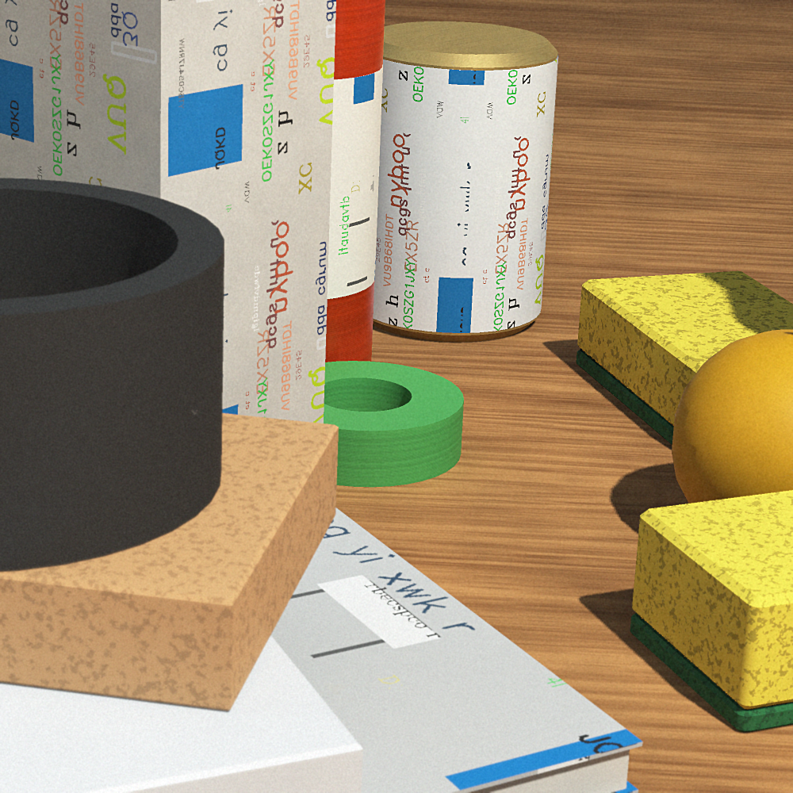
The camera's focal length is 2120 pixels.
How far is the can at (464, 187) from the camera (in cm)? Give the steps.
Actual span ~ 12.5 cm
Edges: (459, 341), (471, 22)
Apparent span = sqrt((471 - 459)**2 + (341 - 22)**2) = 319 px
Depth = focal length * actual span / apparent span = 2120 * 12.5 / 319 = 83.1 cm
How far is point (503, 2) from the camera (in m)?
1.528
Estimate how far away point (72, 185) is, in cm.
44.2
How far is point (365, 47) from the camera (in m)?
0.695
